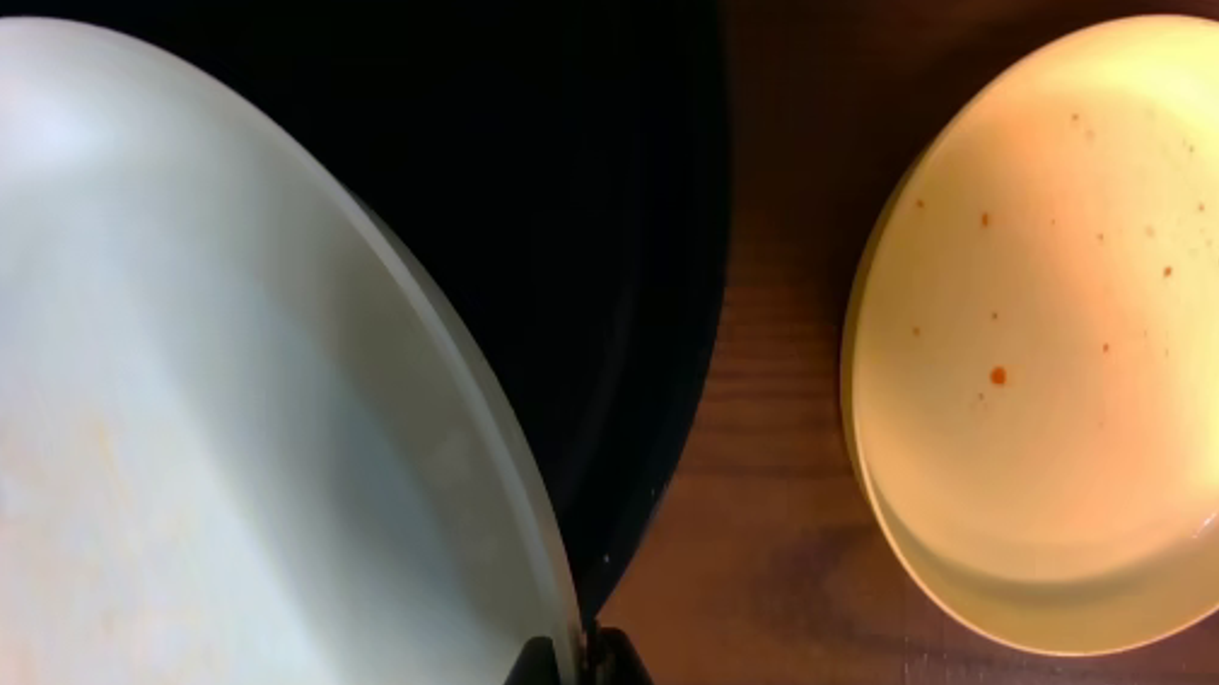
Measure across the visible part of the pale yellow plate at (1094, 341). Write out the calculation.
True size ≈ 18.2 cm
Edge pixels: (1087, 30), (1087, 654)
Size in pixels = 654 − 30 = 624 px
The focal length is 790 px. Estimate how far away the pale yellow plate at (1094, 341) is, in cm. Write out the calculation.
Depth = focal length × true size ÷ size in pixels = 790 × 18.2 ÷ 624 = 23.0 cm
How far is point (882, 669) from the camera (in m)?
0.247
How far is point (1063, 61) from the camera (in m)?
0.216
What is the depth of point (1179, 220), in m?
0.241
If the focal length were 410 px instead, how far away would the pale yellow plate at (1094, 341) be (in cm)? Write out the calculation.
Depth = focal length × true size ÷ size in pixels = 410 × 18.2 ÷ 624 = 12.0 cm
